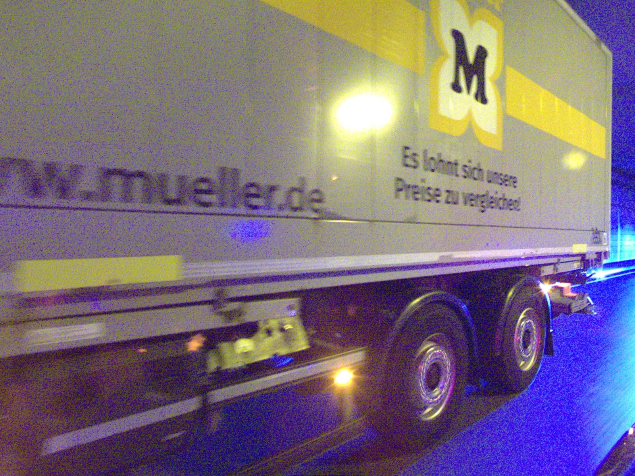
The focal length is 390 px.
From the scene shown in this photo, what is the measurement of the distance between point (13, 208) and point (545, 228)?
13.4 ft

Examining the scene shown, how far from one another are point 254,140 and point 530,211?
9.80 feet

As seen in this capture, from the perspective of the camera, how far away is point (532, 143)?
362cm

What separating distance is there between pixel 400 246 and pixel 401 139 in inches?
26.9

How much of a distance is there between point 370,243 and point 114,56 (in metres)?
1.48

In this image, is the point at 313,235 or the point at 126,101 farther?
the point at 313,235

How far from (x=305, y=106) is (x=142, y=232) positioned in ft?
2.89

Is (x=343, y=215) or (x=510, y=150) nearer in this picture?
(x=343, y=215)

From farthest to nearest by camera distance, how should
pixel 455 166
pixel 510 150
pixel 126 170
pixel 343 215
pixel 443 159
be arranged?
pixel 510 150, pixel 455 166, pixel 443 159, pixel 343 215, pixel 126 170

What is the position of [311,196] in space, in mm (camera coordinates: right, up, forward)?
(-32, 212, 2063)

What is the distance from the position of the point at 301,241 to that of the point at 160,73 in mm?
853

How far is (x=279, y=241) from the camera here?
5.81ft

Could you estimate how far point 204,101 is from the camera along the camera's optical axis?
4.93ft

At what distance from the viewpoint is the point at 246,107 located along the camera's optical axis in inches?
64.9

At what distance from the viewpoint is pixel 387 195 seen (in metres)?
2.36

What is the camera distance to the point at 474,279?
3.84 m

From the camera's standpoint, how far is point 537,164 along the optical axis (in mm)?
3714

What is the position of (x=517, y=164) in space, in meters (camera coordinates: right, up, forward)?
(1.75, 0.62, 3.41)

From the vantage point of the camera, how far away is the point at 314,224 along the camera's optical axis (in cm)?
189

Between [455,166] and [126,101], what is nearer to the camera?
[126,101]

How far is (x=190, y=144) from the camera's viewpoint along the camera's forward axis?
147 cm

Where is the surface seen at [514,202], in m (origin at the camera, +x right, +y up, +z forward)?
(1.69, 0.29, 3.35)

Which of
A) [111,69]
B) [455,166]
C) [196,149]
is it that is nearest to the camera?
[111,69]
